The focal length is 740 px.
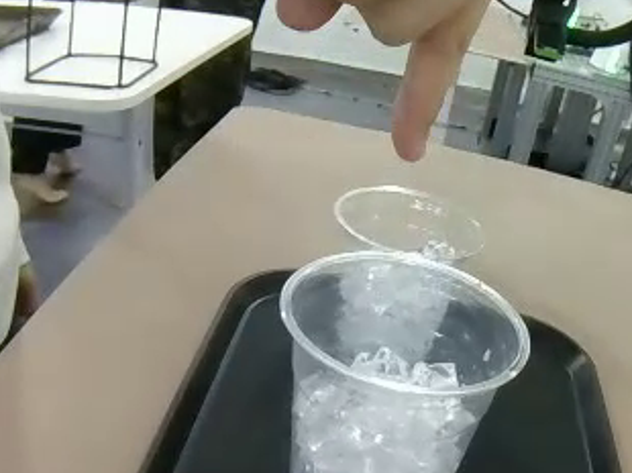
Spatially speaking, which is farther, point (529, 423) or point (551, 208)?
point (551, 208)

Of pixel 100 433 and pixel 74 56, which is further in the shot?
pixel 74 56

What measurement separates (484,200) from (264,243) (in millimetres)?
266

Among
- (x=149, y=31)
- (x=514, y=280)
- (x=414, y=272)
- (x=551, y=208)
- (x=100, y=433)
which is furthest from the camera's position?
(x=149, y=31)

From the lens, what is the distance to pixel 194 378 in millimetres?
426

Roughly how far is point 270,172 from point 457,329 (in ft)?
1.533

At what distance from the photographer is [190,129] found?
240.3cm

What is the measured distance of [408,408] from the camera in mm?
238

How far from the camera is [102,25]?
1178mm

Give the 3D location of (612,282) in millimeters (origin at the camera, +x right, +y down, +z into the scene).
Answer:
(273, 38, 642)

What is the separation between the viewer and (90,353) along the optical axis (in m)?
0.456

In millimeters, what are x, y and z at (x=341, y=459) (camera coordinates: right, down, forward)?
(9, 80, 258)

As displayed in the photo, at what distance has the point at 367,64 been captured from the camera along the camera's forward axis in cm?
408.8

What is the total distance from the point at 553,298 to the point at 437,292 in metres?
0.338

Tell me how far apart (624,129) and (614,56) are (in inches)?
11.23

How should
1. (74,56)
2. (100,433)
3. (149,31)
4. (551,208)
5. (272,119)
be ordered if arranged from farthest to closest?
(149,31) > (74,56) > (272,119) > (551,208) > (100,433)

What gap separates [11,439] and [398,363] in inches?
9.05

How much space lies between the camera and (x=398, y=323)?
0.302 metres

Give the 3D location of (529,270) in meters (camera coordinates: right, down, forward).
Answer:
(0.189, 0.028, 0.638)

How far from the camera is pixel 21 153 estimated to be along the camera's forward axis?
249.1 cm

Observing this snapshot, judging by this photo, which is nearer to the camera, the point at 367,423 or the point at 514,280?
the point at 367,423

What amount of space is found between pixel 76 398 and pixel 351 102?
340.6cm

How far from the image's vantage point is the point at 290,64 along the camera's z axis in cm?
406.0
